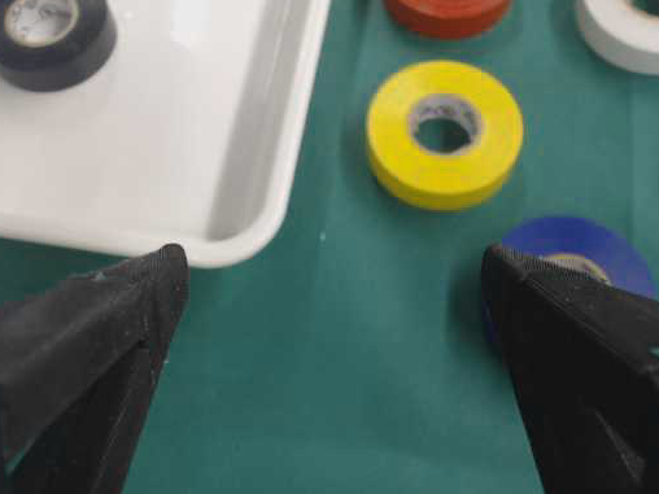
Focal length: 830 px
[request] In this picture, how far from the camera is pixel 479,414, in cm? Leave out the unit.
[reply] 35.5
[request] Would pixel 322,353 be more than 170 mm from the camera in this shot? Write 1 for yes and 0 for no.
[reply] 1
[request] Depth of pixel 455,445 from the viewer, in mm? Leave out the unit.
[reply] 349
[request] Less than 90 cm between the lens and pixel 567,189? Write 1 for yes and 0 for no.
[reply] 1
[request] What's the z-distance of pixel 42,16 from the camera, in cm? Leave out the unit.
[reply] 42.7
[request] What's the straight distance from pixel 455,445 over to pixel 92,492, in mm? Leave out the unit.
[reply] 246
